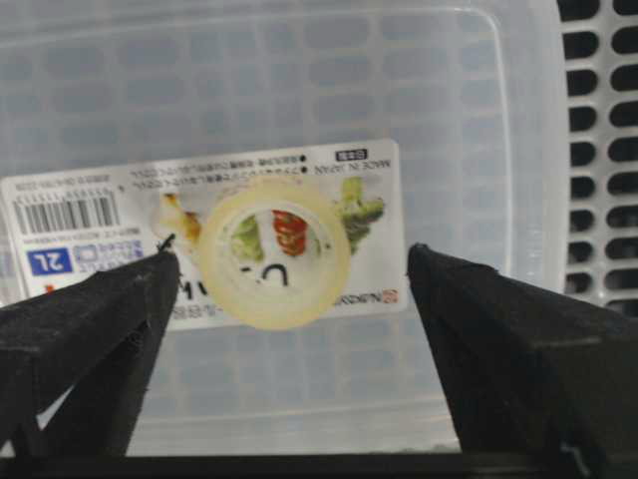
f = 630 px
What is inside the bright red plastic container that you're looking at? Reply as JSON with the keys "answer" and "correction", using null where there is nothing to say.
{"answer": "a roll of tape", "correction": "The container is not bright red; it is clear, translucent plastic."}
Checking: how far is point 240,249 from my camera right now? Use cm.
19.0 centimetres
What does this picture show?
A roll of yellowish tape sits in a clear plastic container with a printed label, between the dark fingers of your gripper.
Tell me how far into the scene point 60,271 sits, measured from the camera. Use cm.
19.3 centimetres
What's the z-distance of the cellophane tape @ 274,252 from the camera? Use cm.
19.0 centimetres
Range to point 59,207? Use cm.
18.7 centimetres
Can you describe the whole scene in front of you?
You are looking down at a translucent plastic container with a white label showing a barcode and pictures of vegetables. A pale yellow ring-shaped roll of tape lies over the label, and your two dark gripper fingers reach in from the lower left and right. Along the right side is a grey surface with rows of dark oval holes.
